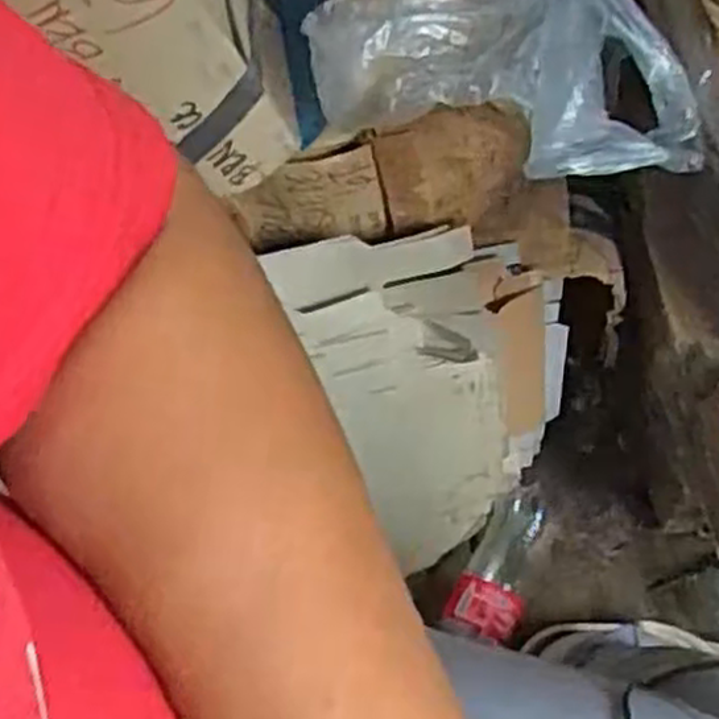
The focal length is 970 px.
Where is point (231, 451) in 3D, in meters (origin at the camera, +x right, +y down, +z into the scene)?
(-0.033, 0.024, 0.266)

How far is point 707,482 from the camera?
676 millimetres

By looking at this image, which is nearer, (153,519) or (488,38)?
(153,519)

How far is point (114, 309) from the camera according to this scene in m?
0.26

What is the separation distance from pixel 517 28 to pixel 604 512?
1.499ft

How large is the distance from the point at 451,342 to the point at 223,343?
0.35 m

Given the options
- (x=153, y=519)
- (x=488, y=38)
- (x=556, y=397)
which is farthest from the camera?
(x=556, y=397)

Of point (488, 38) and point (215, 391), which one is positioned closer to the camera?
point (215, 391)

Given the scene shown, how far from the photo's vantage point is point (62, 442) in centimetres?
25.6

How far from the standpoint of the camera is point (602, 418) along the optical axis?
2.678ft

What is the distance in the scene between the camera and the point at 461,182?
1.830 feet

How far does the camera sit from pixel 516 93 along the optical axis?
1.387ft

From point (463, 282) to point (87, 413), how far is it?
37.2 cm

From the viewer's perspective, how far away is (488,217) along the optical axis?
1.925 ft

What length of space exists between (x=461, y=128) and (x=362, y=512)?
0.31 meters

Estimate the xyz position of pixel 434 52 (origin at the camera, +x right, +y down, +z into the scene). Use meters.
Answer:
(0.035, -0.145, 0.445)

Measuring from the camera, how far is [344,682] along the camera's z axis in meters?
0.24

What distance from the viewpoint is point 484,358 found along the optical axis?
63.1cm

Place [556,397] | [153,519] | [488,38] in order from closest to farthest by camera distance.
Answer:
[153,519] → [488,38] → [556,397]

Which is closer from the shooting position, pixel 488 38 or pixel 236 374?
pixel 236 374

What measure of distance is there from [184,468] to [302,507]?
32 mm

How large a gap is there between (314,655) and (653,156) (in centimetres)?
27.6

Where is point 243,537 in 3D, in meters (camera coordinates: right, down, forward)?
(-0.029, 0.045, 0.257)
